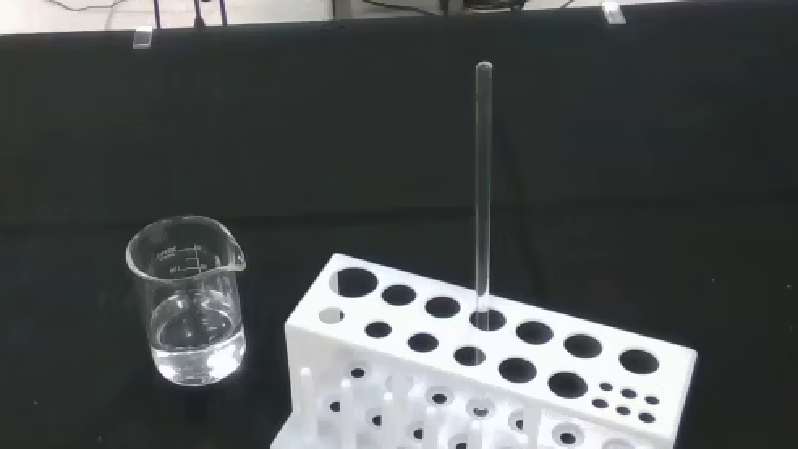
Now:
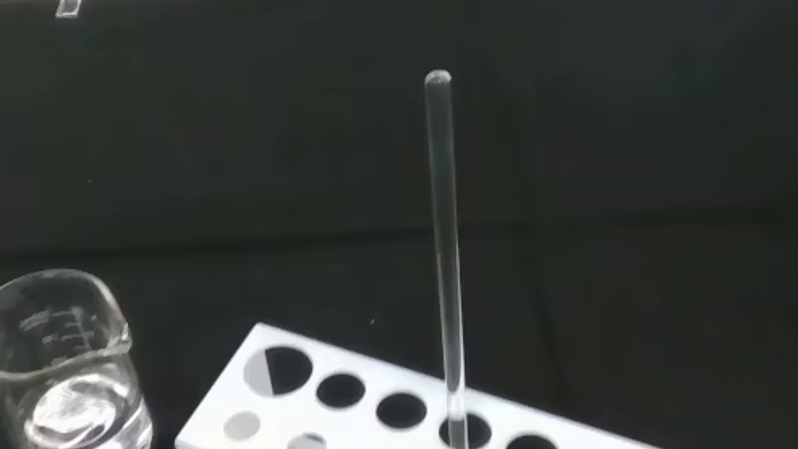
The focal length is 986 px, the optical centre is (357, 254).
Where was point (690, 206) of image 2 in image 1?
[645, 195]
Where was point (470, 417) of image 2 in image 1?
[491, 311]
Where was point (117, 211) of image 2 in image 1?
[200, 192]
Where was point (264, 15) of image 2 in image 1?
[305, 49]
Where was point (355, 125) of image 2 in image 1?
[384, 133]
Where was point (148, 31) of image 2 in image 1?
[210, 59]
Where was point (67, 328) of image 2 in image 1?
[187, 261]
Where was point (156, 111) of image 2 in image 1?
[223, 119]
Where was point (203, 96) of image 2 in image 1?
[260, 109]
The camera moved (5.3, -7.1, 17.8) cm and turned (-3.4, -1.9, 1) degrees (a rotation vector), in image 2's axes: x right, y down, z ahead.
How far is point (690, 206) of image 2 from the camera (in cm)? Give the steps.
Match in image 1: (645, 195)
Lens distortion: small
Without the rotation = (645, 195) rotated by (3.4, 1.9, -1) degrees = (681, 130)
Shift in y = 130 - 206 = -76 px
Pixels from centre = 130 - 254 = -124 px
Depth = (focal length × move down - pixels from centre × move ahead) / shift = (986 × (-7.1) - (-124) × 17.8) / (-76) = (-7000.6 - (-2207.2)) / (-76) = -4793.4 / (-76) = 63.1 cm
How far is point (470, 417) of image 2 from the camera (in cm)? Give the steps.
Match in image 1: (491, 311)
Lens distortion: small
Without the rotation = (491, 311) rotated by (3.4, 1.9, -1) degrees = (525, 250)
Shift in y = 250 - 417 = -167 px
Pixels from centre = 250 - 254 = -4 px
Depth = (focal length × move down - pixels from centre × move ahead) / shift = (986 × (-7.1) - (-4) × 17.8) / (-167) = (-7000.6 - (-71.2)) / (-167) = -6929.4 / (-167) = 41.5 cm
